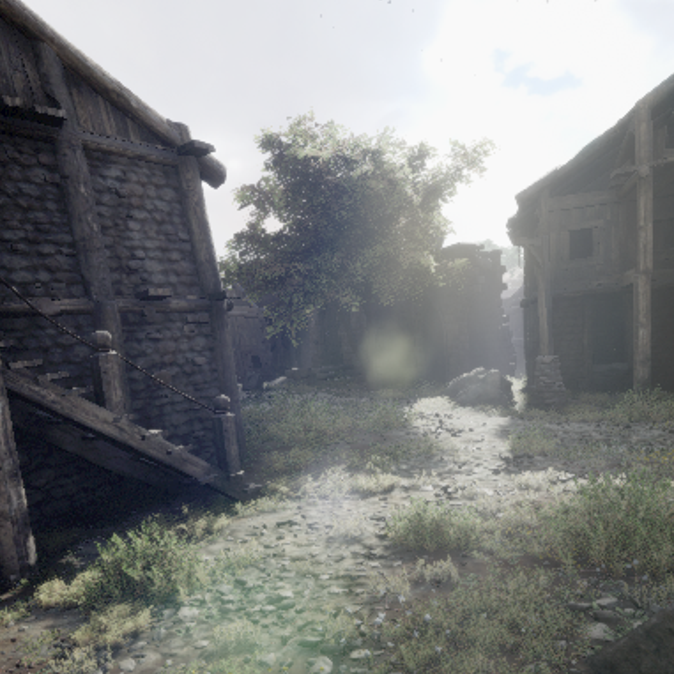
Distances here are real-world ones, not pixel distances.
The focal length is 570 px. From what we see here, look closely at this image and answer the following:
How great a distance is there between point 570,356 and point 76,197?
17.2m

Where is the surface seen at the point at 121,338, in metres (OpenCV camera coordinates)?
(-3.86, 0.10, 10.51)

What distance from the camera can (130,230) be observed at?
11166 mm

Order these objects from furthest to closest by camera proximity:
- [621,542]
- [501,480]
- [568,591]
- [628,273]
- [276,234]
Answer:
[276,234]
[628,273]
[501,480]
[621,542]
[568,591]

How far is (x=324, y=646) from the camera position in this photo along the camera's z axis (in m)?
4.39

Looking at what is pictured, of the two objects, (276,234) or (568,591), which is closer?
(568,591)

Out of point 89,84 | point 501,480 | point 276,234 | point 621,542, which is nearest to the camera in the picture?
point 621,542

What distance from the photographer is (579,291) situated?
61.8ft

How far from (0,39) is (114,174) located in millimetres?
2383

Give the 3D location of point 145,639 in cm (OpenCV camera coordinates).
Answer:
(-178, 282, 499)

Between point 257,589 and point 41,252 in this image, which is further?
point 41,252

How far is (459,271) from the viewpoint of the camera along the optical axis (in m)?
26.3

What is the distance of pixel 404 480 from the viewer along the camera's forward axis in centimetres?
1009

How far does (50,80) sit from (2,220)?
102 inches

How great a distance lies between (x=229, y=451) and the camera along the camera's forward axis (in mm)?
9450

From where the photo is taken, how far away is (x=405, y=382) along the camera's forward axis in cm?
2806

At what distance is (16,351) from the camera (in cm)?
936

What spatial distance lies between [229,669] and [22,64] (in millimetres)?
10180

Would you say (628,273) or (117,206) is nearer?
(117,206)

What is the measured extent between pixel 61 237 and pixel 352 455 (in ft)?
21.9

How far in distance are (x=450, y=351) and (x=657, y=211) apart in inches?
458

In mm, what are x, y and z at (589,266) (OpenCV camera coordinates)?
(8361, -2231, 18808)

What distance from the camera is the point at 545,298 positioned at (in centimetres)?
1715
